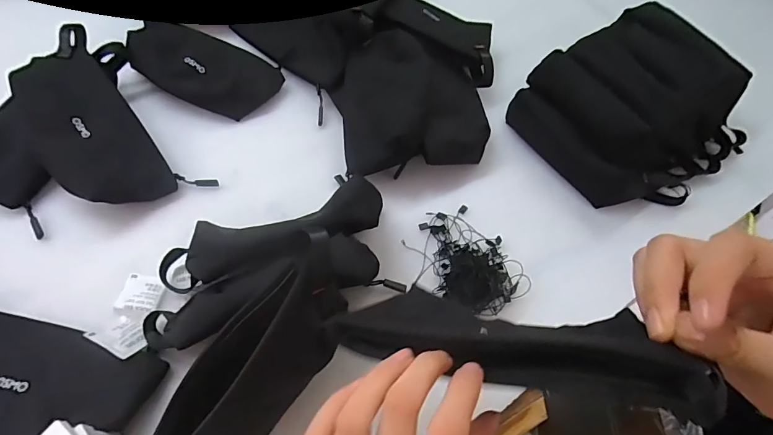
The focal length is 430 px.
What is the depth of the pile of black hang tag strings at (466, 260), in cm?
42.3
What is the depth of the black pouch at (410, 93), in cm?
49.3
